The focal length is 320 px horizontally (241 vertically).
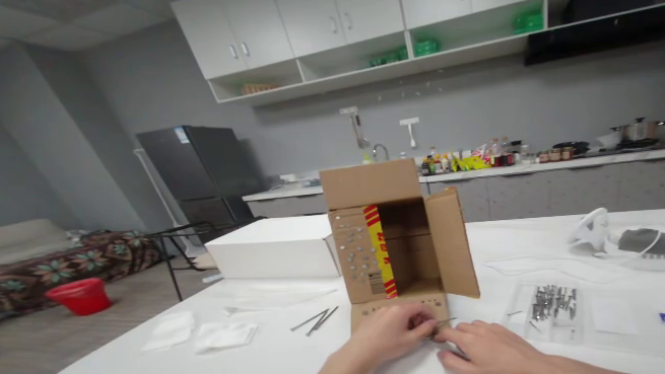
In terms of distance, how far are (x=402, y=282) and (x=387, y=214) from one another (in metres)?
0.18

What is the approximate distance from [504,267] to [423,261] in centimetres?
17.0

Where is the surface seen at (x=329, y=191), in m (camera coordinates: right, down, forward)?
(-0.002, 0.011, 0.518)

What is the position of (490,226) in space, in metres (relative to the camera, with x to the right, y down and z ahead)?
(0.428, 0.134, 0.801)

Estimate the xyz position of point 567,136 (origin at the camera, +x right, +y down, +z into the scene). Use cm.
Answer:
(171.7, -52.4, 221.1)

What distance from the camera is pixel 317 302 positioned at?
1.976 feet

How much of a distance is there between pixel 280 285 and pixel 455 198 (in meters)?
0.55

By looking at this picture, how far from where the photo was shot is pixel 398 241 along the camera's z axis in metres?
0.60

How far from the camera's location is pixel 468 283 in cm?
37.1

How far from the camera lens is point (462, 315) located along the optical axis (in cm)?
41.2

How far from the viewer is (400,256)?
1.929 feet

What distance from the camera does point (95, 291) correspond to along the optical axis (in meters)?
2.98

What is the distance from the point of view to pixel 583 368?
0.679ft

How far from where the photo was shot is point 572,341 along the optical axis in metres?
0.29

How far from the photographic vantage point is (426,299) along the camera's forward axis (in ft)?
1.43
